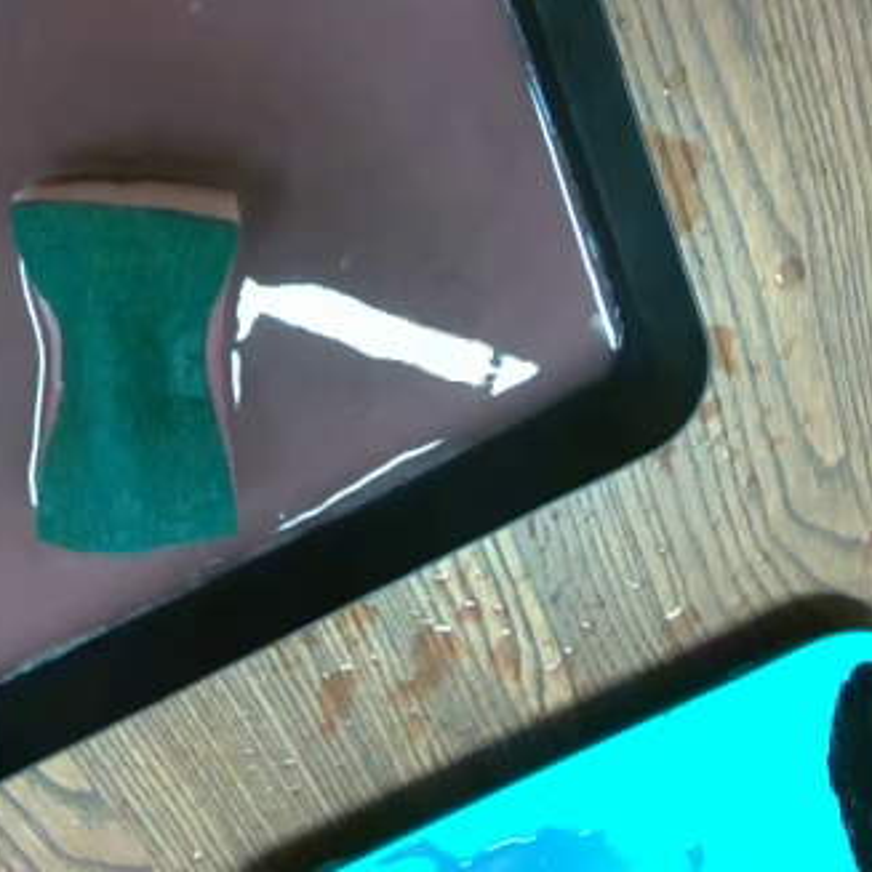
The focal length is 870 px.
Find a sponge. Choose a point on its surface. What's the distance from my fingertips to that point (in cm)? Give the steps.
Where the fingertips would meet: pixel (404, 702), depth ≈ 9.5 cm
Sponge: pixel (126, 244), depth ≈ 20.0 cm
Ahead = object depth - fingertip depth = 20.0 - 9.5 = 10.5 cm
Right of the fingertips ≈ -6.5 cm
Down from the fingertips ≈ -6.9 cm
Distance = √(ahead² + right² + down²) = √(10.5² + (-6.5)² + (-6.9)²) = 14.1 cm
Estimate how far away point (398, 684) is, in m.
0.296
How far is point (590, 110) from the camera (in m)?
0.232
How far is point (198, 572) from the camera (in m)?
0.262
